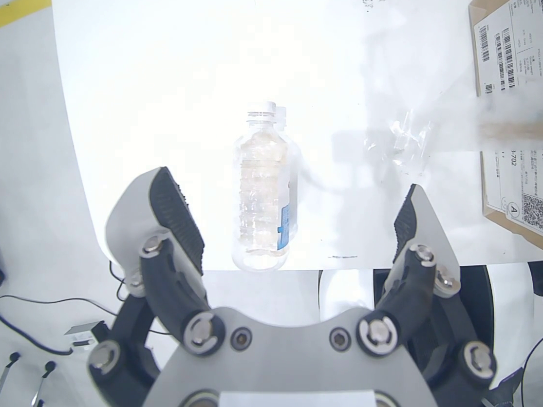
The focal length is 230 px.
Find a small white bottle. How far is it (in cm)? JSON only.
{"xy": [261, 154], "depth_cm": 21.2}
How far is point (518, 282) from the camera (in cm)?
53.8
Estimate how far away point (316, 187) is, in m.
0.289
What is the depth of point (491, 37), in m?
0.209
